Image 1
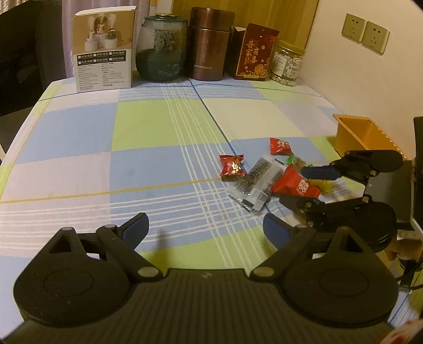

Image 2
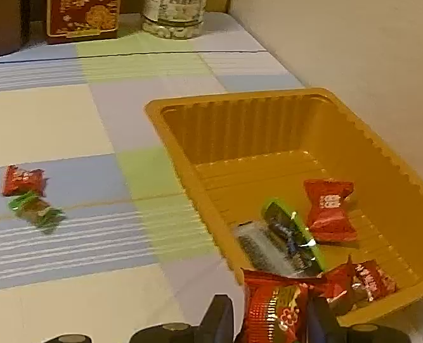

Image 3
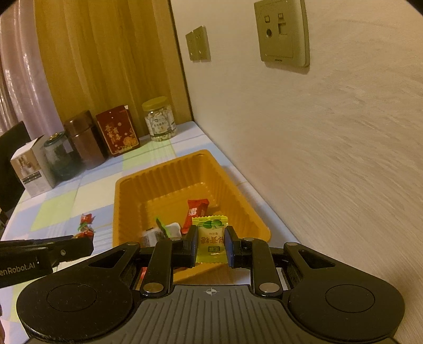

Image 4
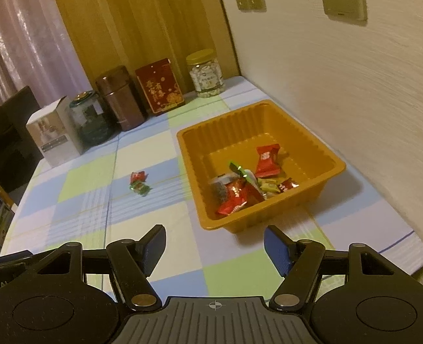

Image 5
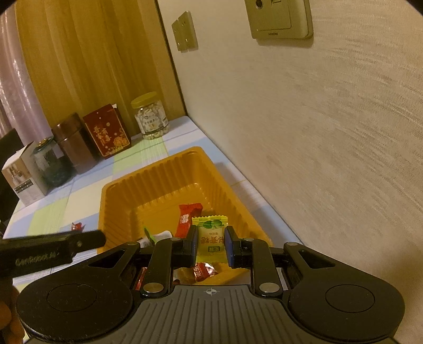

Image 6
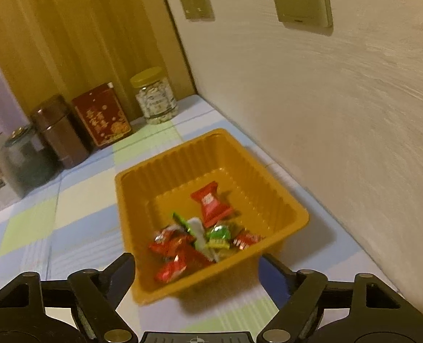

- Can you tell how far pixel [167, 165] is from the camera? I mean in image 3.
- Approx. 411 millimeters.
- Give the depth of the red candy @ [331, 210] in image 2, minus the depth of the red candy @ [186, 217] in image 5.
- 116 millimeters.
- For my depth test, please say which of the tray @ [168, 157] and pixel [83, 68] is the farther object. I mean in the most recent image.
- Pixel [83, 68].
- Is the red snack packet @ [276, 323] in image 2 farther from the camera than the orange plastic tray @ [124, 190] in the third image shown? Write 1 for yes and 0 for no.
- 0
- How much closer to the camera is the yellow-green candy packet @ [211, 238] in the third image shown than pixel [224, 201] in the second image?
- 308 millimeters.
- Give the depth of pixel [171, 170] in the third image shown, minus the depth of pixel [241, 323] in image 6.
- 149 millimeters.
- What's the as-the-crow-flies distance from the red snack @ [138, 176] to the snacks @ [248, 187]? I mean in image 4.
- Approx. 281 millimeters.
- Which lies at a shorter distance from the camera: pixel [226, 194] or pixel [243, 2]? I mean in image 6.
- Pixel [243, 2].
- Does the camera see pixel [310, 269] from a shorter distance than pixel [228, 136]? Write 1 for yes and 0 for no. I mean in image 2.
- 1
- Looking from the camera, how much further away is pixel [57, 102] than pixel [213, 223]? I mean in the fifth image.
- Approx. 356 millimeters.
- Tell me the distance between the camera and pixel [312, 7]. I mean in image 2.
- Approx. 614 millimeters.
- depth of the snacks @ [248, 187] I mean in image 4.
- Approx. 324 millimeters.
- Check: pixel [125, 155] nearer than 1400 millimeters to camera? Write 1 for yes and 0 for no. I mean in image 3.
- 1
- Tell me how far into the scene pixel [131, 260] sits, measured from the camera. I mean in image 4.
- Approx. 78 millimeters.
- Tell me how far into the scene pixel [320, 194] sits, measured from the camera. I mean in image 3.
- Approx. 211 millimeters.
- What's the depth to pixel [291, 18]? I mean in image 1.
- Approx. 478 millimeters.
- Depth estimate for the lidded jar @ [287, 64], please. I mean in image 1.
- Approx. 510 millimeters.
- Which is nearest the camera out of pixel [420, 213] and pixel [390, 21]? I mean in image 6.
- Pixel [390, 21].
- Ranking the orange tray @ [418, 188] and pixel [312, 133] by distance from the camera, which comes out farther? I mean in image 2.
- Pixel [312, 133].
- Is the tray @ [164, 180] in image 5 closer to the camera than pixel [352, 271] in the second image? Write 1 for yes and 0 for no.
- 0
